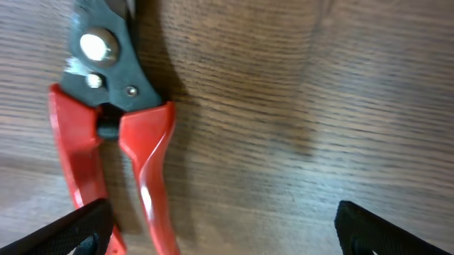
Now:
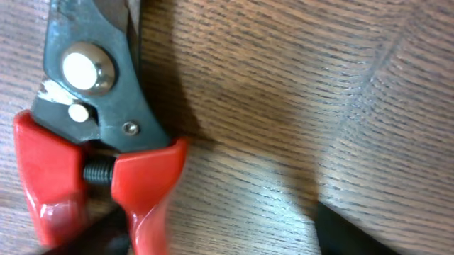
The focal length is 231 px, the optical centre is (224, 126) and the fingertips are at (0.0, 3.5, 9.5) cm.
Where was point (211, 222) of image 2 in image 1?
[211, 174]
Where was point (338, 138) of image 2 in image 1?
[304, 83]
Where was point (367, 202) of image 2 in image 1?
[343, 141]
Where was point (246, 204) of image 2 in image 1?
[238, 153]
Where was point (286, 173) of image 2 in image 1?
[266, 121]
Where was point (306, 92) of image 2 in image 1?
[268, 46]
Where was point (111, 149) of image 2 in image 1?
[117, 113]
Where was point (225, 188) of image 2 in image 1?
[217, 140]
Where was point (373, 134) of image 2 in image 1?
[333, 76]
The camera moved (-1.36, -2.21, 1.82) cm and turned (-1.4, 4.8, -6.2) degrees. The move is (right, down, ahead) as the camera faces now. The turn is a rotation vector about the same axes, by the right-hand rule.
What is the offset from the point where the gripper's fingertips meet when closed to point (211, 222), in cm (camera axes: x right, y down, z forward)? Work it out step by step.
In image 1: (211, 174)
Lens distortion: small
Without the rotation = (211, 174) rotated by (1.4, -4.8, 6.2) degrees = (187, 166)
Disparity in y = 166 - 222 = -56 px
Pixels from centre = 166 - 126 = 40 px
Depth = (focal length * move down - pixels from centre * move ahead) / disparity = (231 * (-2.21) - 40 * 1.82) / (-56) = (-510.51 - 72.8) / (-56) = -583.31 / (-56) = 10.4 cm
Right of the camera = (x - centre x) * depth / focal length = (211 - 224) * 10.4 / 231 = -0.6 cm
Down from the camera = (y - centre y) * depth / focal length = (222 - 126) * 10.4 / 231 = 4.3 cm
Offset = (right, down, depth) - fingertips = (-0.6, 4.3, 10.4) - (0.0, 3.5, 9.5) = (-0.6, 0.8, 0.9) cm
Between the fingers? maybe
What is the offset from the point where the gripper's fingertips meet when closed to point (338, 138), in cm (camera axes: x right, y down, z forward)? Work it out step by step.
In image 1: (304, 83)
Lens distortion: small
Without the rotation = (304, 83) rotated by (1.4, -4.8, 6.2) degrees = (288, 86)
Disparity in y = 86 - 138 = -52 px
Pixels from centre = 86 - 126 = -40 px
Depth = (focal length * move down - pixels from centre * move ahead) / disparity = (231 * (-2.21) - (-40) * 1.82) / (-52) = (-510.51 - (-72.8)) / (-52) = -437.71 / (-52) = 8.4 cm
Right of the camera = (x - centre x) * depth / focal length = (338 - 224) * 8.4 / 231 = 4.1 cm
Down from the camera = (y - centre y) * depth / focal length = (138 - 126) * 8.4 / 231 = 0.4 cm
Offset = (right, down, depth) - fingertips = (4.1, 0.4, 8.4) - (0.0, 3.5, 9.5) = (4.1, -3.1, -1.1) cm
Between the fingers? no
